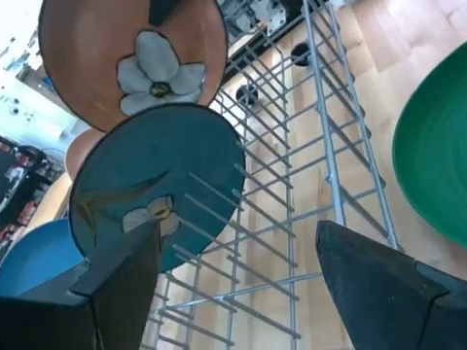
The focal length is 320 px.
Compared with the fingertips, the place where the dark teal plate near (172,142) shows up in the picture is higher.
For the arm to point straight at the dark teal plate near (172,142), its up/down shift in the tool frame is 2.1 cm down.
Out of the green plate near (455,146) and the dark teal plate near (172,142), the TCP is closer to the dark teal plate.
